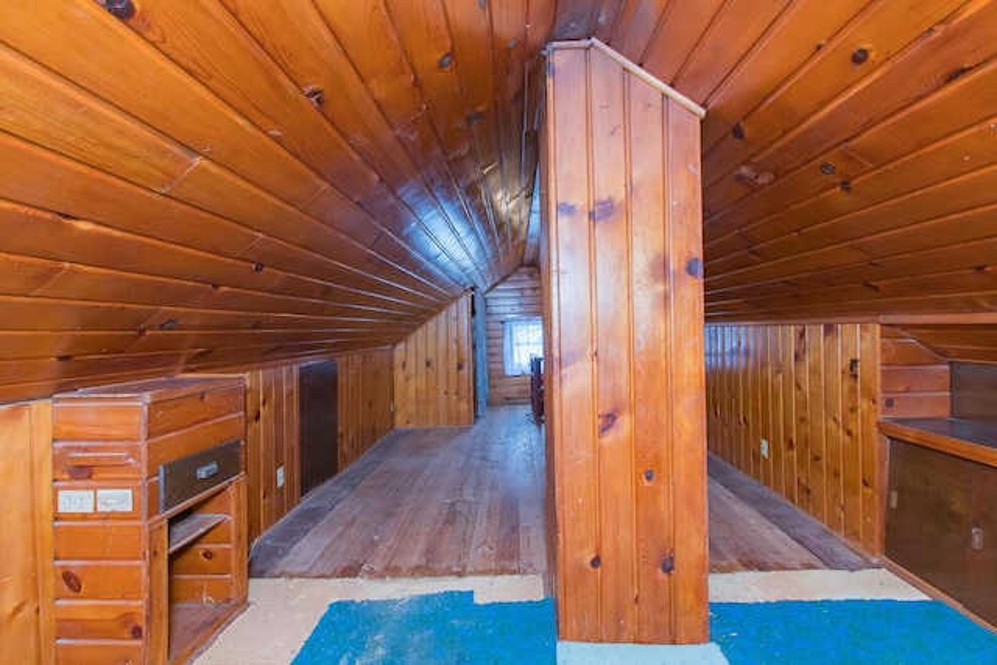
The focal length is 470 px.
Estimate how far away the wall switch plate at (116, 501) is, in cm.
134.4
